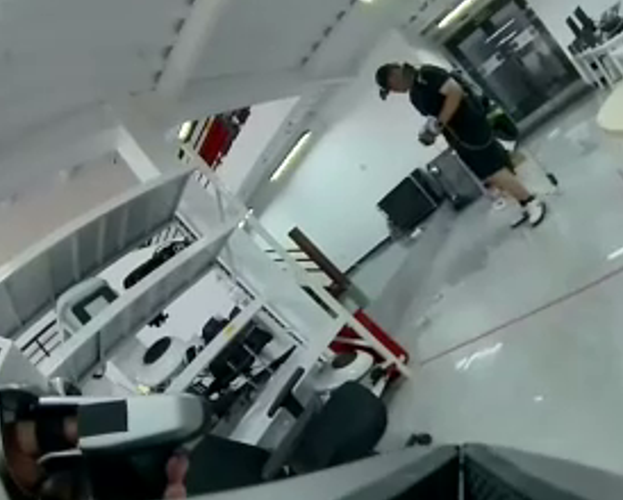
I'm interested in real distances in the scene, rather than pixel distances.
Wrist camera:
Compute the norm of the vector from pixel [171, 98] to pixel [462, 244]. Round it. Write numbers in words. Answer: Ten feet.
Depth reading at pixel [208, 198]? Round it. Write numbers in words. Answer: Nine feet.
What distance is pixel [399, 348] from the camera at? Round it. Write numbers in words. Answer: Eight feet.
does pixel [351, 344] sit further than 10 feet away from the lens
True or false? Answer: False.
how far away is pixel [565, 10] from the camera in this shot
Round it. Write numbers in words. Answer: Thirteen feet.
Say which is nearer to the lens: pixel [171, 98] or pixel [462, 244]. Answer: Pixel [171, 98].
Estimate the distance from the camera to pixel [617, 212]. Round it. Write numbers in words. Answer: Five feet.
